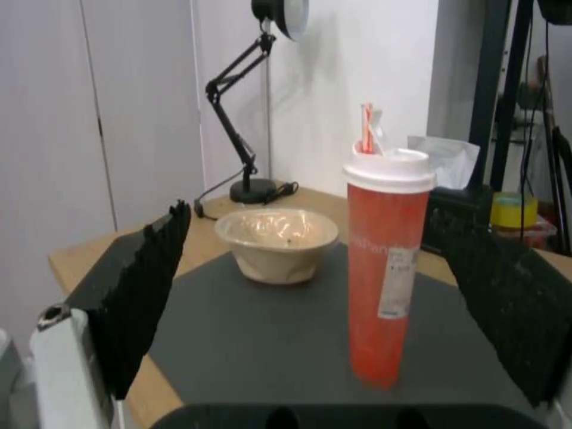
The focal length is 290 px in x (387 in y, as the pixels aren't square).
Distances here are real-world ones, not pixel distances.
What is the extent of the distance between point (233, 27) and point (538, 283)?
1.136 m

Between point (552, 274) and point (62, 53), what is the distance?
1.138 metres

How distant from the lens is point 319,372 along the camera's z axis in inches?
13.65

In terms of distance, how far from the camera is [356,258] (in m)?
0.295

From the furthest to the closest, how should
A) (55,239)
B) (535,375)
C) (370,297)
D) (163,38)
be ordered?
(163,38), (55,239), (370,297), (535,375)

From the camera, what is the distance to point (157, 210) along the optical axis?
46.14 inches

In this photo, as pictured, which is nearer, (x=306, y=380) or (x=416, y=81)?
(x=306, y=380)

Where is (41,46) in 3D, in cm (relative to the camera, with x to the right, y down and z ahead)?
(-70.1, -35.6, 82.0)

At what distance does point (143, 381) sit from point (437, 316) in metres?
0.401

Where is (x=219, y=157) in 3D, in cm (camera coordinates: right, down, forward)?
(-28.7, -18.0, 123.5)

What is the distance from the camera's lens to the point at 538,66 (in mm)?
2082

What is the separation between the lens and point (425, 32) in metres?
0.662

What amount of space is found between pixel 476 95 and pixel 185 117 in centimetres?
103.0

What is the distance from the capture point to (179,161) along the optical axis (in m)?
1.216

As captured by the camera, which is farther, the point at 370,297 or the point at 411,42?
the point at 411,42

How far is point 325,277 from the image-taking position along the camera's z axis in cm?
51.6

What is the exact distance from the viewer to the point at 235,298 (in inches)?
18.39

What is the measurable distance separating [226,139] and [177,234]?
1.115 meters

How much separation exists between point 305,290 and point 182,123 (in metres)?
0.935

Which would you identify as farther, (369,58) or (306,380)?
(369,58)

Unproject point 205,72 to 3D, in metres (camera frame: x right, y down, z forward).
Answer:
(-0.337, -0.436, 1.191)

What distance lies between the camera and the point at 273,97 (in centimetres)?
102.1

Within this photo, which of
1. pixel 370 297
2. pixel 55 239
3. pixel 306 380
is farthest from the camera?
pixel 55 239
